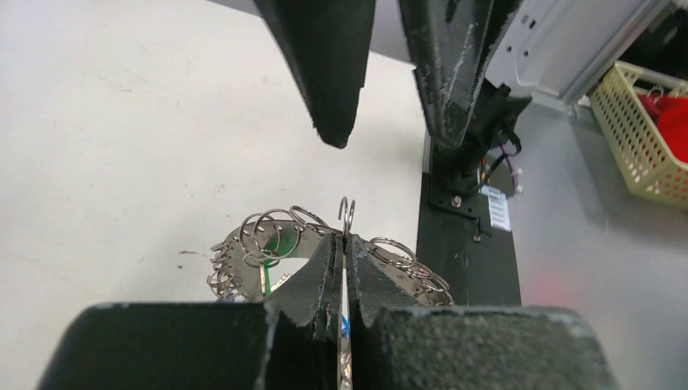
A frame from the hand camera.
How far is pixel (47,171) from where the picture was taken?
about 38.7 centimeters
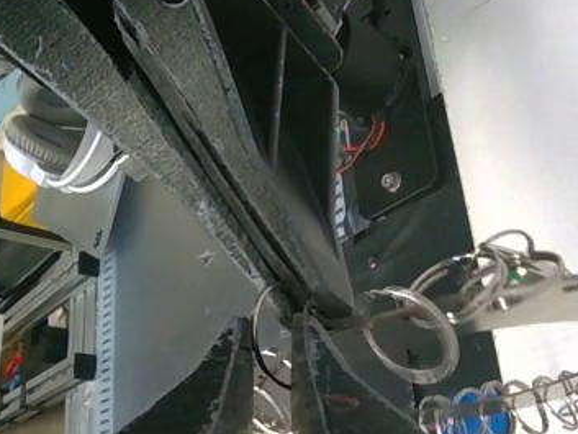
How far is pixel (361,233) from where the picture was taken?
about 49.9 centimeters
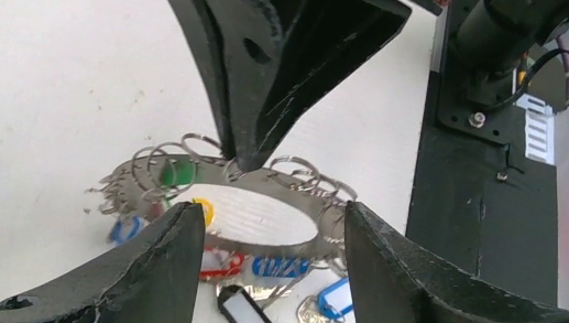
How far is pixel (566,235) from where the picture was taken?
about 40.5 centimeters
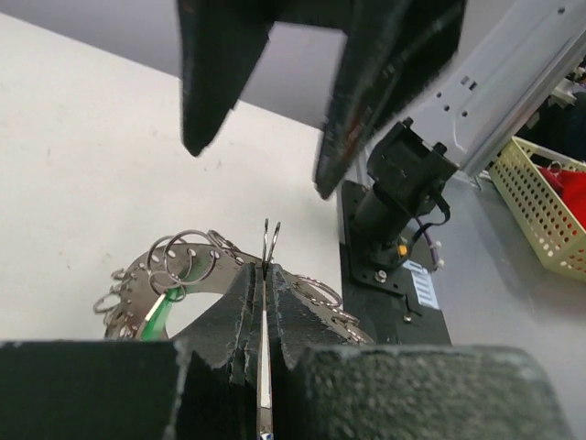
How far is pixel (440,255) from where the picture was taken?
about 55.6 centimeters
